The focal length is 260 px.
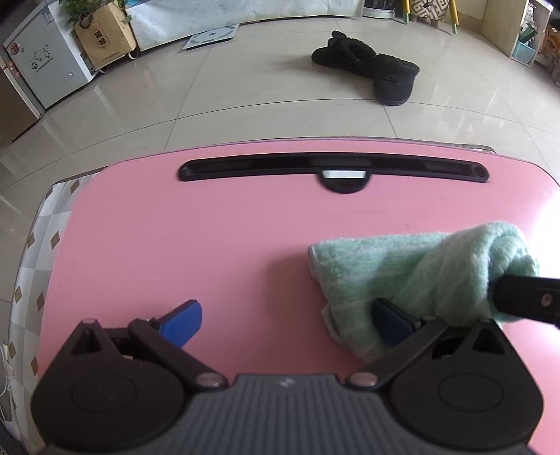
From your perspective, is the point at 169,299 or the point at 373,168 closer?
the point at 169,299

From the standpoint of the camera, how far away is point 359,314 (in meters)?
0.129

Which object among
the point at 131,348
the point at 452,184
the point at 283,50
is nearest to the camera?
the point at 131,348

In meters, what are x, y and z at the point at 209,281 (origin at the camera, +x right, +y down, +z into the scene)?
(-0.053, 0.028, 0.174)

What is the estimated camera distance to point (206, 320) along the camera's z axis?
0.163 meters

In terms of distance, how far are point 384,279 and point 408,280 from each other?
0.013 metres

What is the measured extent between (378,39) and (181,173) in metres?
1.141

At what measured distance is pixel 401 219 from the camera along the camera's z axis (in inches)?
7.04

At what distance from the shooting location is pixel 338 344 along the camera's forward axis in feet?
0.488

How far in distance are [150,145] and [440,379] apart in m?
0.789

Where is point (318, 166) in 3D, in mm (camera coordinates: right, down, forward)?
(26, -62, 206)

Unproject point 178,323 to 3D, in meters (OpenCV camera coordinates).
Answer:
(-0.050, 0.038, 0.110)

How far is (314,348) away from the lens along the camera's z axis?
150 mm

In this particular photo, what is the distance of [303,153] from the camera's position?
212 mm

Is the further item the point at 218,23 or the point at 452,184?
the point at 218,23

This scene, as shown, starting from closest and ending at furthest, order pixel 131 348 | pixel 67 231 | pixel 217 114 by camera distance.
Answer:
1. pixel 131 348
2. pixel 67 231
3. pixel 217 114

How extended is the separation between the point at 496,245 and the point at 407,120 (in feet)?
2.082

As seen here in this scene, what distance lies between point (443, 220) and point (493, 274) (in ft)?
0.327

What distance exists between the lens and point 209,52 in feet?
2.879

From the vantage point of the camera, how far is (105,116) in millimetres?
774

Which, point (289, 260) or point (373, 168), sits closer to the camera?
point (289, 260)

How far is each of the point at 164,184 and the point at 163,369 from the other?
197mm

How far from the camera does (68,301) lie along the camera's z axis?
18.0cm
